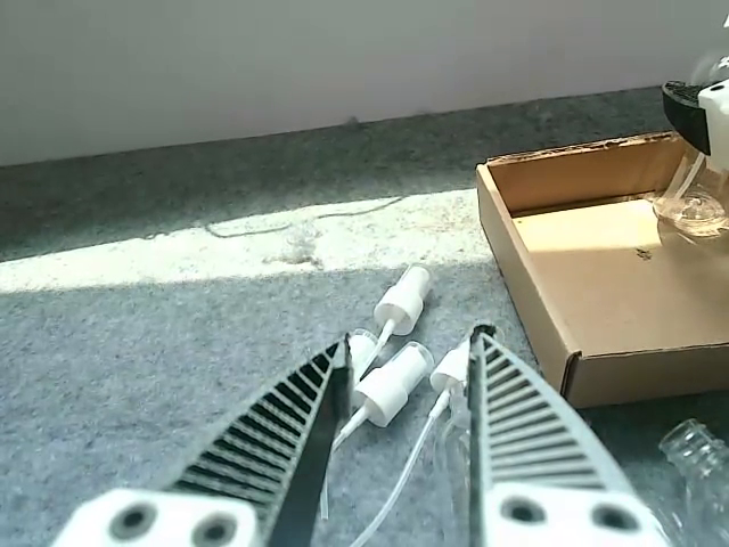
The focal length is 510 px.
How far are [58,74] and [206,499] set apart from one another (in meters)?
0.472

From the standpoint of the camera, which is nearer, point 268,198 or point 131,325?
point 131,325

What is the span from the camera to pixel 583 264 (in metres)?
0.297

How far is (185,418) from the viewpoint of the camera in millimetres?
262

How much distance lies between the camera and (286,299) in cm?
31.3

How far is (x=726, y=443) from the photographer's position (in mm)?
215

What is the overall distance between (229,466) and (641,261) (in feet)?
0.906

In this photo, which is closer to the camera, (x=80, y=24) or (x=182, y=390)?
(x=182, y=390)

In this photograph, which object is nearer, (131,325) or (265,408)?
(265,408)

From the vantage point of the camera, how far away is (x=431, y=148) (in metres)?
0.413

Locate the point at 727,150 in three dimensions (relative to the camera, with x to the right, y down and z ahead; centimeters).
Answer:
(16.1, -5.4, 22.8)

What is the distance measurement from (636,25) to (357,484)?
1.315 feet

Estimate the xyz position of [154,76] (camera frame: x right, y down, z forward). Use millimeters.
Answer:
(-177, -165, 436)

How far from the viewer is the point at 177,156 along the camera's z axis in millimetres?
462

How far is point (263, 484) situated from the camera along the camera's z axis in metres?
0.086

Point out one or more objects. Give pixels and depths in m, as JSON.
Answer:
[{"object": "loose white spray tops", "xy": [393, 384], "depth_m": 0.238}, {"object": "box", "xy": [535, 286], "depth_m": 0.236}]

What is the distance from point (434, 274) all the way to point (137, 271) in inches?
7.95

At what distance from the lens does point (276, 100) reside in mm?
448
